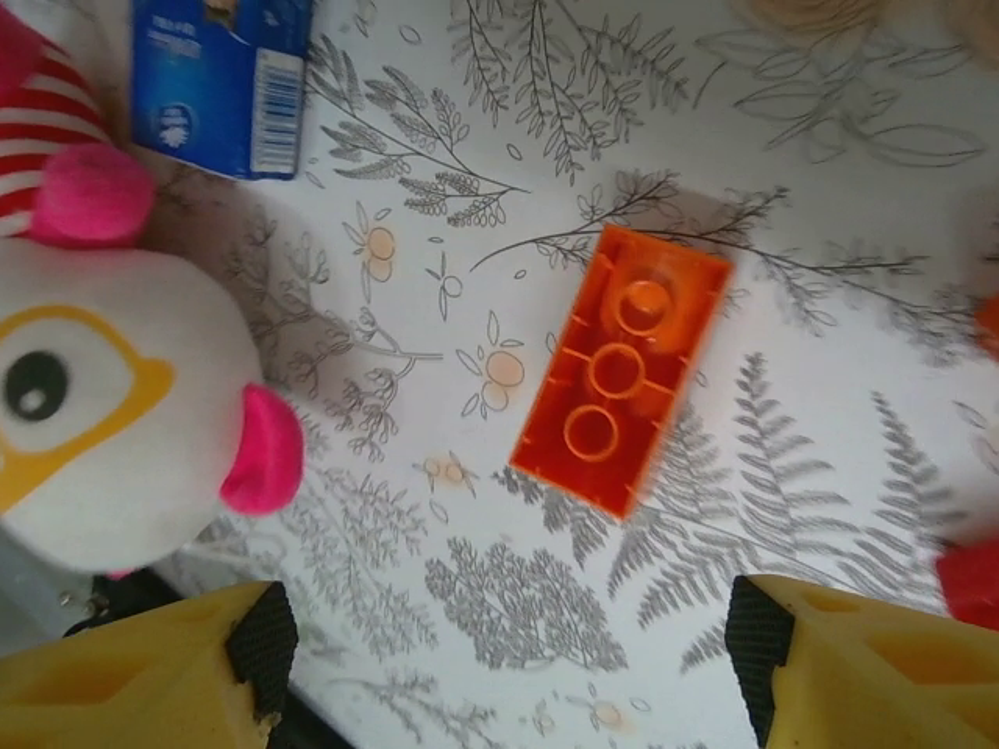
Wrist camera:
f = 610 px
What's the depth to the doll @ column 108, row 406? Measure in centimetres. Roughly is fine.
17
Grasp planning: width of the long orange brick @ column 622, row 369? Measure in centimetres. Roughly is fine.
3
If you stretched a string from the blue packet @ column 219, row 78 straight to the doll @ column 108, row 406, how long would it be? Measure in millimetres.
101
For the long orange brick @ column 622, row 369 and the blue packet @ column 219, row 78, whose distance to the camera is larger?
blue packet
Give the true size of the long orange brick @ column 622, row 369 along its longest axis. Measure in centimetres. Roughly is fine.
6
